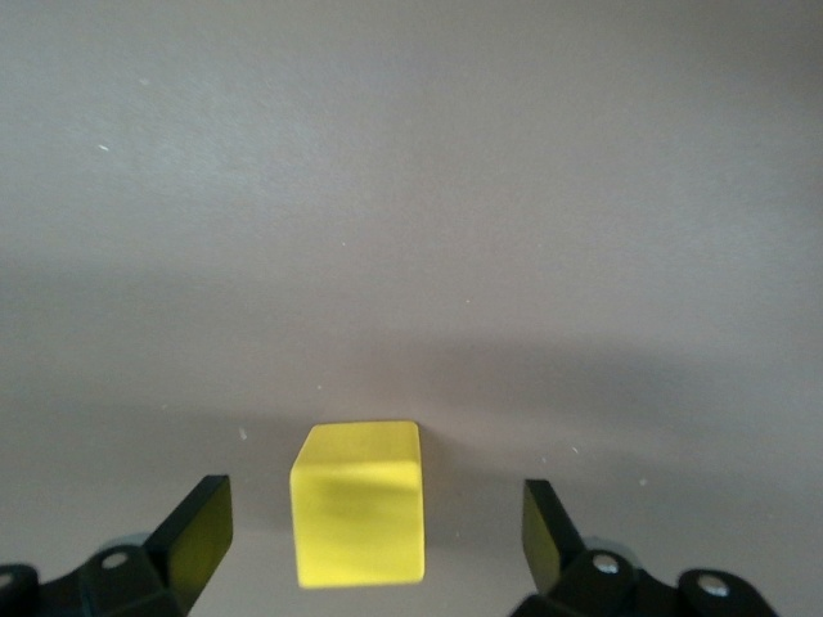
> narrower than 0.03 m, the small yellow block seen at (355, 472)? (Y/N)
N
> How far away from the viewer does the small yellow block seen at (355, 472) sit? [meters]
0.189 m
